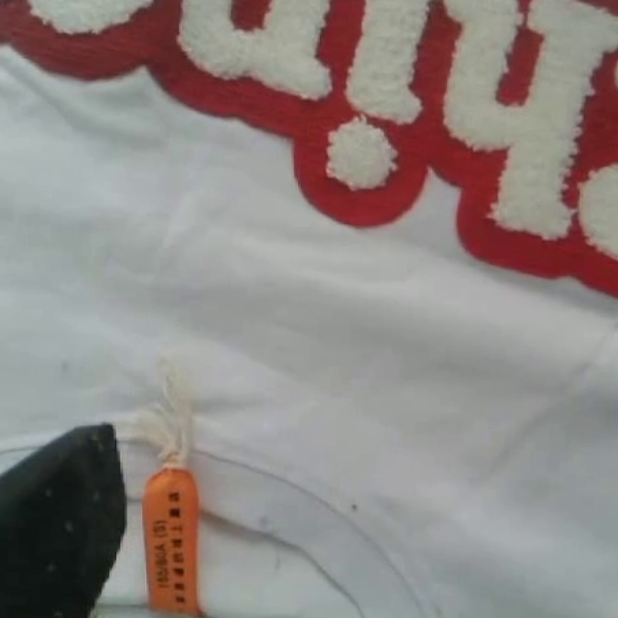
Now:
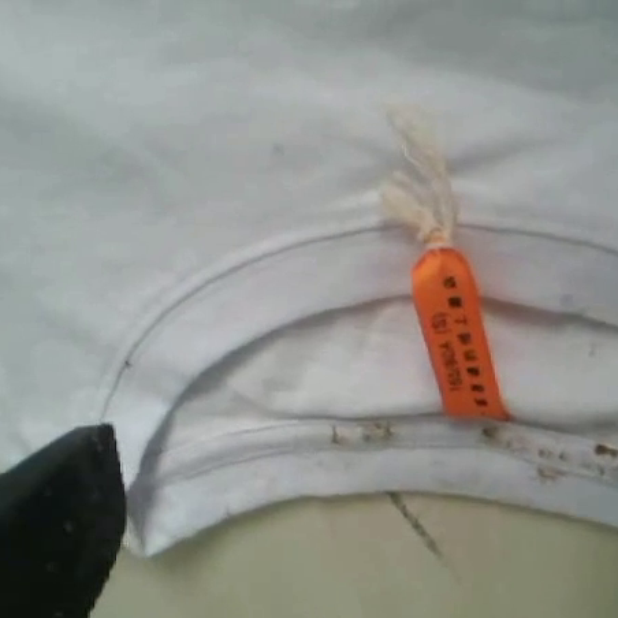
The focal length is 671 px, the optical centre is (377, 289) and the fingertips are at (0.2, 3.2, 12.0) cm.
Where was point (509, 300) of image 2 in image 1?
[221, 515]
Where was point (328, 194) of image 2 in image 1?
[96, 409]
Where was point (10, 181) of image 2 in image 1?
out of view
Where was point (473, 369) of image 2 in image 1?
[179, 570]
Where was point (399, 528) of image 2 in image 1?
out of view
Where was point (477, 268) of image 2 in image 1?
[201, 486]
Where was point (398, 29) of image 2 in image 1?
[178, 302]
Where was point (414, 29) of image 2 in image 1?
[190, 306]
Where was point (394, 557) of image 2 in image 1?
out of view
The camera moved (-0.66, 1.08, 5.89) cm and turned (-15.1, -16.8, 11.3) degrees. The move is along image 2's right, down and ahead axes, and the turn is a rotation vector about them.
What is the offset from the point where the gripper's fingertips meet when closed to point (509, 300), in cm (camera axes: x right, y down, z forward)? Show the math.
Match in image 1: (221, 515)
Lens distortion: small
Corrected for the turn = (221, 515) rotated by (15.1, 16.8, -11.3) degrees = (450, 333)
Shift in x = 450 - 509 = -59 px
Pixels from centre = 450 - 377 = 73 px
Depth = (focal length * move right - pixels from centre * move ahead) / shift = (671 * (-0.66) - 73 * 5.89) / (-59) = (-442.86 - 429.97) / (-59) = -872.83 / (-59) = 14.8 cm
Right of the camera = (x - centre x) * depth / focal length = (509 - 377) * 14.8 / 671 = 2.9 cm
Down from the camera = (y - centre y) * depth / focal length = (300 - 289) * 14.8 / 671 = 0.2 cm
Offset = (right, down, depth) - fingertips = (2.9, 0.2, 14.8) - (0.2, 3.2, 12.0) = (2.7, -3.0, 2.8) cm
Between the fingers? no
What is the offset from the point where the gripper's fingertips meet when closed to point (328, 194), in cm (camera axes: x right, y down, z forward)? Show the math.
Match in image 1: (96, 409)
Lens distortion: small
Corrected for the turn = (96, 409) rotated by (15.1, 16.8, -11.3) degrees = (319, 258)
Shift in y = 258 - 194 = 64 px
Pixels from centre = 258 - 289 = -31 px
Depth = (focal length * move down - pixels from centre * move ahead) / shift = (671 * 1.08 - (-31) * 5.89) / 64 = (724.68 - (-182.59)) / 64 = 907.27 / 64 = 14.2 cm
Right of the camera = (x - centre x) * depth / focal length = (328 - 377) * 14.2 / 671 = -1.0 cm
Down from the camera = (y - centre y) * depth / focal length = (194 - 289) * 14.2 / 671 = -2.0 cm
Offset = (right, down, depth) - fingertips = (-1.0, -2.0, 14.2) - (0.2, 3.2, 12.0) = (-1.2, -5.2, 2.2) cm
Between the fingers? no
